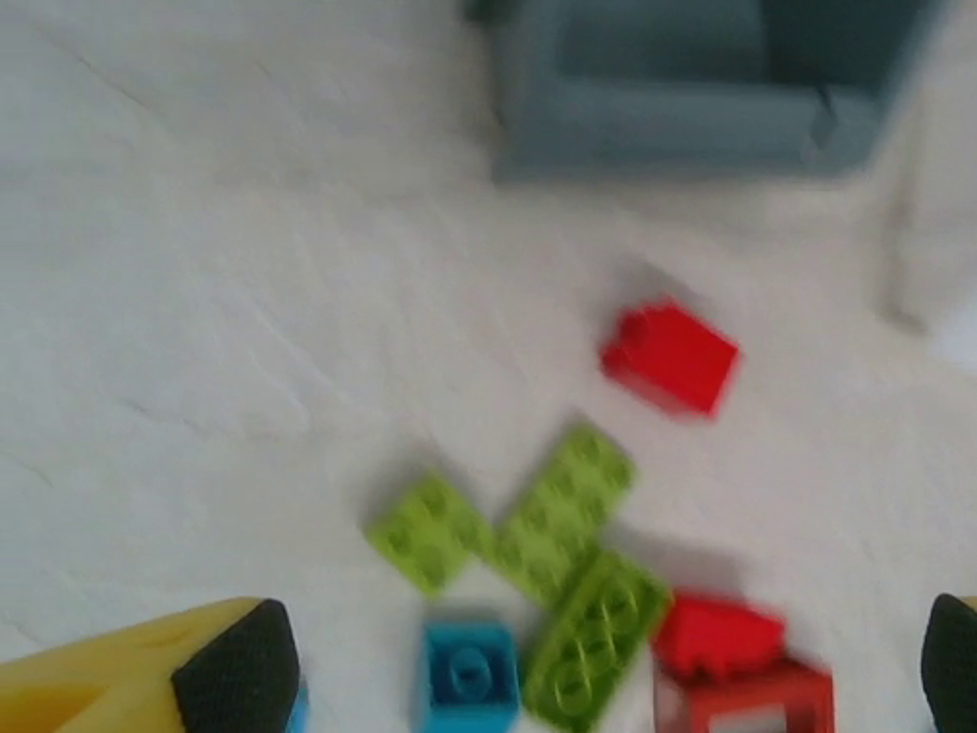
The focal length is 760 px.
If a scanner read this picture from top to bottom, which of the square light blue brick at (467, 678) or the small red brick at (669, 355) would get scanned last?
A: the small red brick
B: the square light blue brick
B
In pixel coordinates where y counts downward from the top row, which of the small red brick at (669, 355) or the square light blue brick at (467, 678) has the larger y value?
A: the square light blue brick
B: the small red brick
A
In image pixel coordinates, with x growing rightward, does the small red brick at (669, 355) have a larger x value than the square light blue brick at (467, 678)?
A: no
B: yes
B
